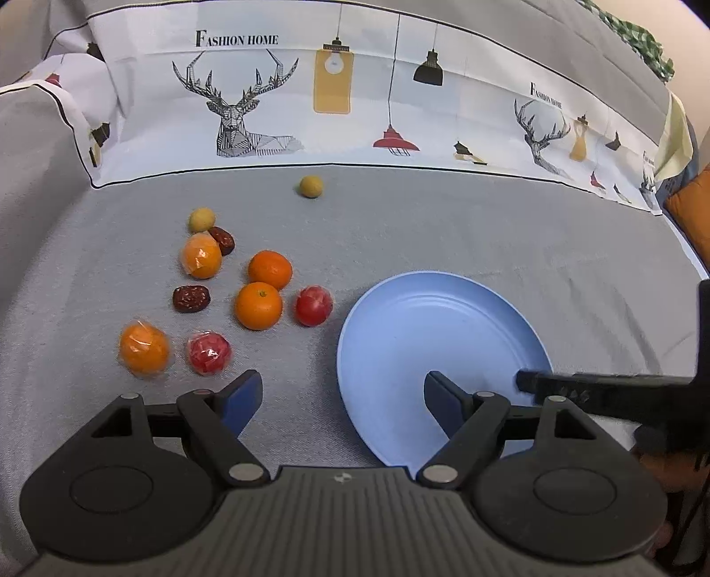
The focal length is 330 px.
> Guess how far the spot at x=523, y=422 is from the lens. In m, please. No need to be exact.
0.08 m.
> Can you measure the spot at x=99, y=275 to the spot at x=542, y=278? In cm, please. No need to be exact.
Around 51 cm.
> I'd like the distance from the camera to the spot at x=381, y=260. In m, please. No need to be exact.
Roughly 0.34 m.
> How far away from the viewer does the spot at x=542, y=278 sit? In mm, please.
The camera is 369 mm from the spot at x=542, y=278.
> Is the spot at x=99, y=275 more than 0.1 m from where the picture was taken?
yep
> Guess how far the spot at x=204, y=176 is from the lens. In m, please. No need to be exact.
The camera is 0.37 m from the spot at x=204, y=176.
